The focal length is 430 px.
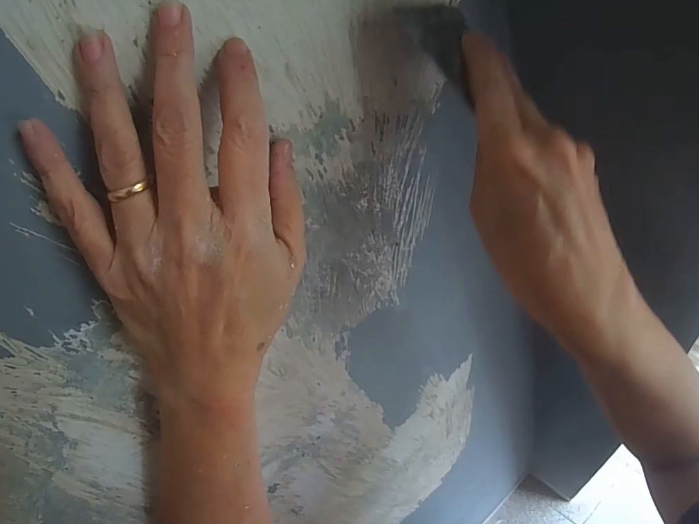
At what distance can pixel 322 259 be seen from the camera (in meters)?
0.25

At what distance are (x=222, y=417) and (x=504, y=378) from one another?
48.3 centimetres

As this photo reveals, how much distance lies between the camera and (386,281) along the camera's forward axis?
0.971ft

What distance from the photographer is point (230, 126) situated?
0.14m

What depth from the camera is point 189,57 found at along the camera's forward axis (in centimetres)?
13.5

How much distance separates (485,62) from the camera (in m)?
0.19

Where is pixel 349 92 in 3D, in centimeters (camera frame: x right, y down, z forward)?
(-0.1, -8.6, 20.6)

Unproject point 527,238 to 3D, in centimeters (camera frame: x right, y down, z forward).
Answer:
(7.7, -1.1, 17.5)

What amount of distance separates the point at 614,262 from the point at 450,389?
1.047ft

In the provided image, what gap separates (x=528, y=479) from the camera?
1.37 metres

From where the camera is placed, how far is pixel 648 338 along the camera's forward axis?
0.18 m

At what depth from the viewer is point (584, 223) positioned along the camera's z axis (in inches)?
6.71

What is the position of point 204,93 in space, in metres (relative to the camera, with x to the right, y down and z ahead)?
(-0.062, -0.069, 0.161)

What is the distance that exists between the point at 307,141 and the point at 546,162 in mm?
113

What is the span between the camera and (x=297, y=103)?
19.2 cm

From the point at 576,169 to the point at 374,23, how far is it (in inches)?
4.82

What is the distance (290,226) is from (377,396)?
22.3cm

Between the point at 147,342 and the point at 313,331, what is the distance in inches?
4.76
